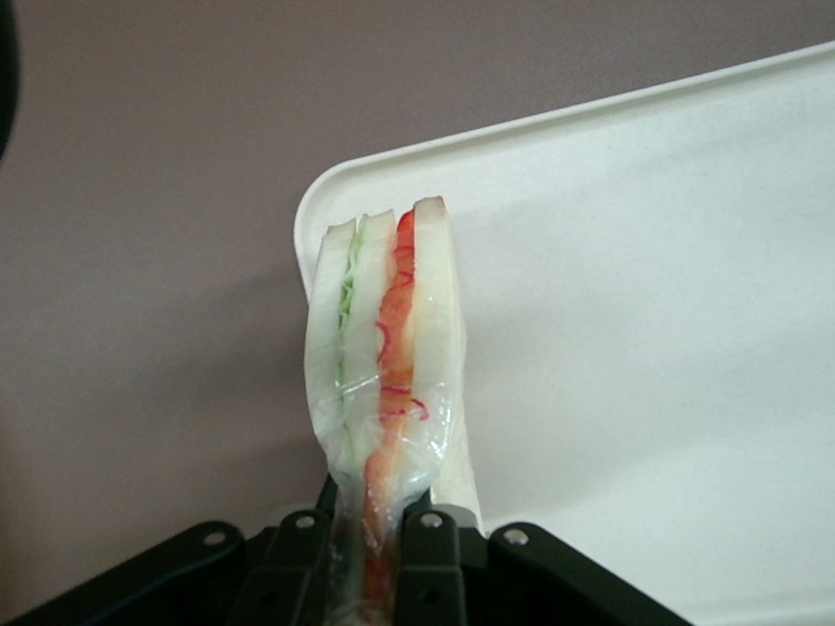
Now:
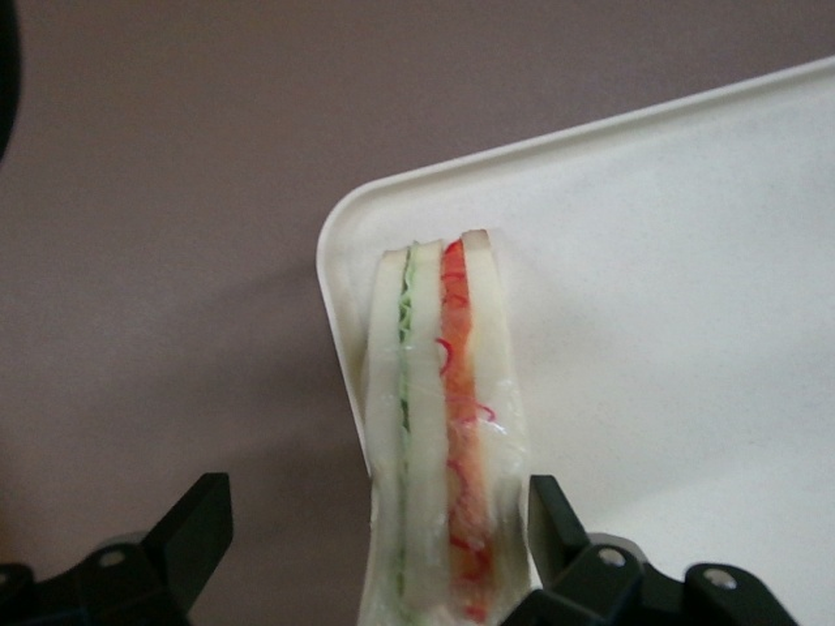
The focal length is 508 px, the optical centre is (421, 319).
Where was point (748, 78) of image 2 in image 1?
[687, 77]
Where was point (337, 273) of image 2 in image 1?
[312, 247]
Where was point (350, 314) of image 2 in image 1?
hidden
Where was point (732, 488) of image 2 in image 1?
[668, 446]
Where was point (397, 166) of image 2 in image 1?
[369, 148]
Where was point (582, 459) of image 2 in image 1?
[536, 421]
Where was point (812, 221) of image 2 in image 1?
[740, 207]
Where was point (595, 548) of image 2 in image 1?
on the gripper
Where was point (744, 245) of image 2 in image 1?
[681, 228]
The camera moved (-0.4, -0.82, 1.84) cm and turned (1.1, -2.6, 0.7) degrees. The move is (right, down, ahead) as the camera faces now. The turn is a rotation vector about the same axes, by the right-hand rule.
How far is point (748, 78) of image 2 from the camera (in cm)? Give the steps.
Same point in image 1: (687, 77)
Lens distortion: small
Without the rotation = (687, 77) rotated by (-1.1, 2.6, -0.7) degrees = (711, 80)
Disparity in x = 711 - 748 = -37 px
Pixels from centre = 711 - 421 = 290 px
Depth = (focal length * move right - pixels from centre * move ahead) / disparity = (508 * (-0.4) - 290 * 1.84) / (-37) = (-203.2 - 533.6) / (-37) = -736.8 / (-37) = 19.9 cm
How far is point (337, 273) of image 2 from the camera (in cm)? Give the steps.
Same point in image 1: (312, 247)
Lens distortion: small
Without the rotation = (312, 247) rotated by (-1.1, 2.6, -0.7) degrees = (335, 259)
Disparity in y = 259 - 273 = -14 px
Pixels from centre = 259 - 319 = -60 px
Depth = (focal length * move down - pixels from centre * move ahead) / disparity = (508 * (-0.82) - (-60) * 1.84) / (-14) = (-416.56 - (-110.4)) / (-14) = -306.16 / (-14) = 21.9 cm
